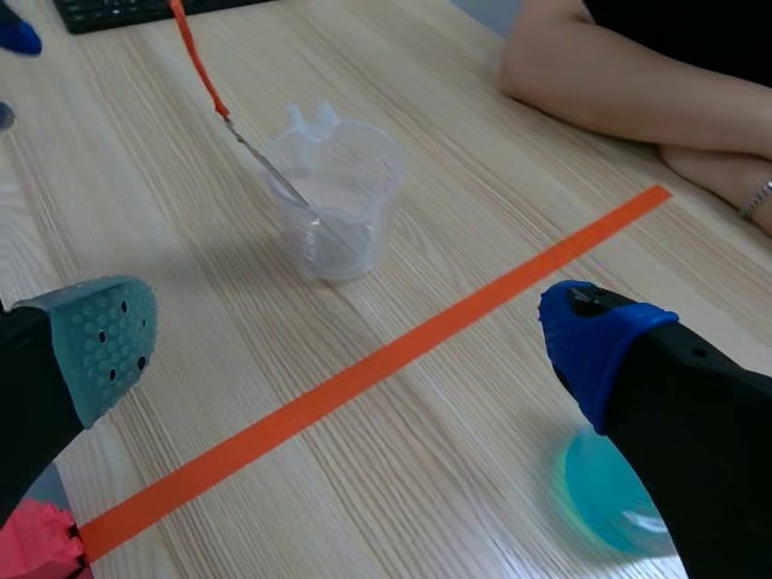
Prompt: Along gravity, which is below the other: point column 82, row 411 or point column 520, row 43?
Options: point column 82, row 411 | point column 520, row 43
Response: point column 520, row 43

